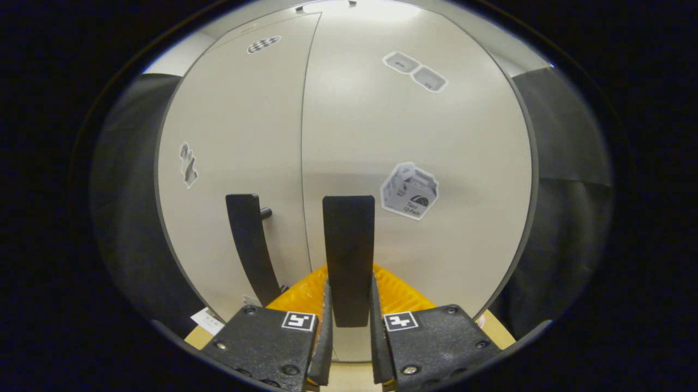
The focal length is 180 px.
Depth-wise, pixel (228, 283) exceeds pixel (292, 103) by 39 mm.
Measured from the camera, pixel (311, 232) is 143 mm away.
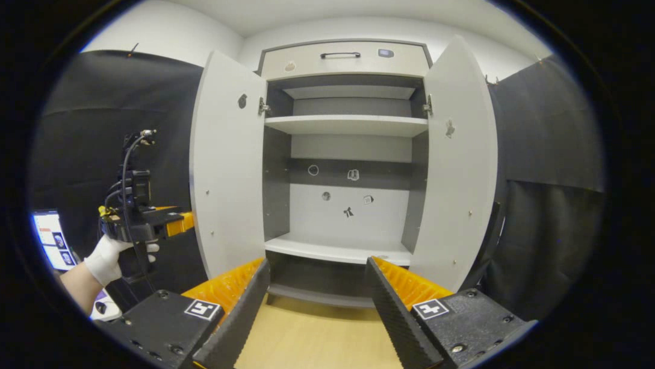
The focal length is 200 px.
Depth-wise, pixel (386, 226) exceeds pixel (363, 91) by 124 mm.
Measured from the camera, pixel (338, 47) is 445 mm away.
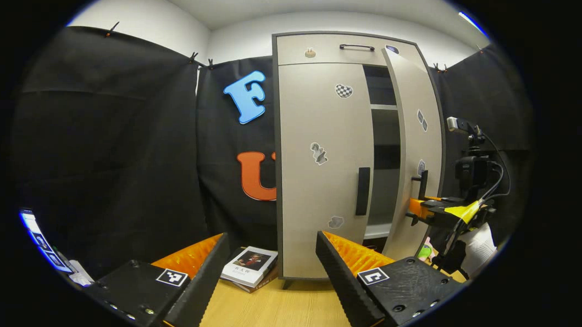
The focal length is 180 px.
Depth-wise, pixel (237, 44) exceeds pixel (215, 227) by 236 mm.
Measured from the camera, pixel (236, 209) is 929 mm away.
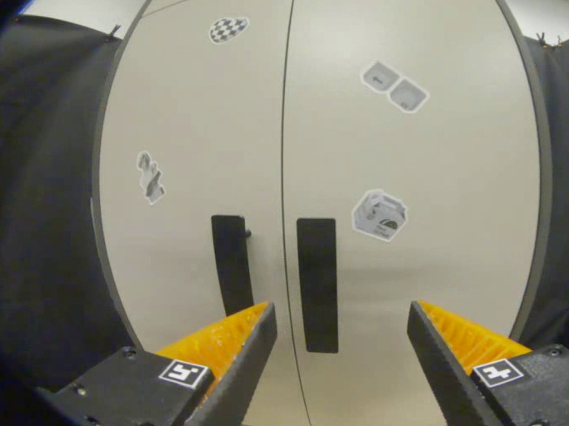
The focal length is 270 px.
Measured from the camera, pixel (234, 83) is 234 mm away.
